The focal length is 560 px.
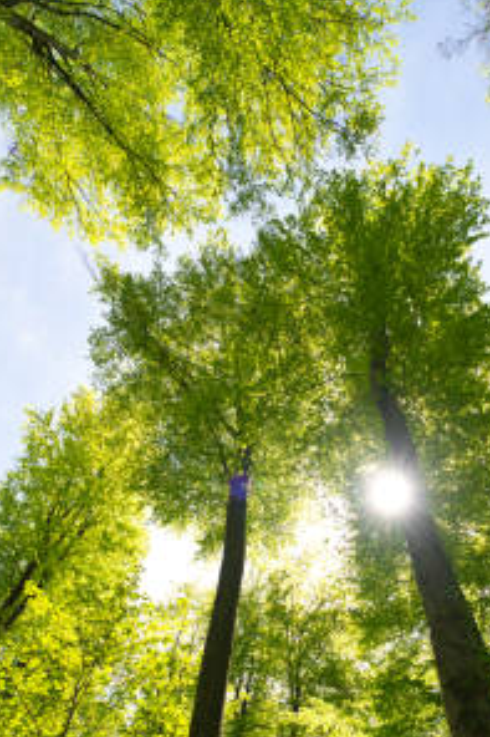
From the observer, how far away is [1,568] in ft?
34.5

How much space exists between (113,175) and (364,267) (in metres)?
4.03

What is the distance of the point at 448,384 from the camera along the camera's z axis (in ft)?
23.1

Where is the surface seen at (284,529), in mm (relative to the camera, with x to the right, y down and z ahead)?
(707, 2775, 9054)

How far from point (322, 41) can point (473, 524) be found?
6.18 metres

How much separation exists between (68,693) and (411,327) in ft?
19.4

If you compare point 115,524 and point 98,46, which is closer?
point 98,46

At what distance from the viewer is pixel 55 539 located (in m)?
10.5

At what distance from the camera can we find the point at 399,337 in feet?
25.1

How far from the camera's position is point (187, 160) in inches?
367

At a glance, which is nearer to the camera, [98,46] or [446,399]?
[446,399]

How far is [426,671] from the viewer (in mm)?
5681

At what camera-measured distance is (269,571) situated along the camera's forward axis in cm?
1173

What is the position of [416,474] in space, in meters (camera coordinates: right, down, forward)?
(1.96, 1.22, 5.95)

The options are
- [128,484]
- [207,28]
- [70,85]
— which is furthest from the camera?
[128,484]

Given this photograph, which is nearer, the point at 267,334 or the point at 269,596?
the point at 267,334

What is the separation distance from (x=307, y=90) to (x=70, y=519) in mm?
8024

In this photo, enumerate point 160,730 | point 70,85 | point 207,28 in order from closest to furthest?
point 160,730, point 207,28, point 70,85

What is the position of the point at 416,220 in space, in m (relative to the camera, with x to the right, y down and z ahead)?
(2.51, -1.98, 8.19)

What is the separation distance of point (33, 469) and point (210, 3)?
793 centimetres

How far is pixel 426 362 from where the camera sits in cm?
731

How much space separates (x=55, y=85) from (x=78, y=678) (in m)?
7.46

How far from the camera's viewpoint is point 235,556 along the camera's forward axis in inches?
272
